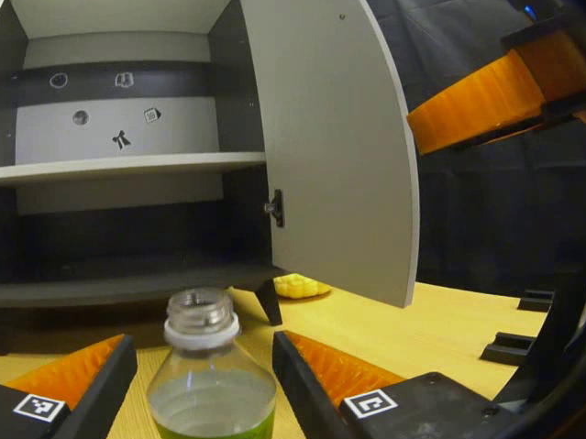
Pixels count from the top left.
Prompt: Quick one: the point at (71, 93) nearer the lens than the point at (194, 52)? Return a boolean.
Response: True

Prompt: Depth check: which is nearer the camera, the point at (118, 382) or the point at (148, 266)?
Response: point at (118, 382)

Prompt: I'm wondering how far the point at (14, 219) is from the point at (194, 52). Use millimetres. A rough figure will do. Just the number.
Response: 654

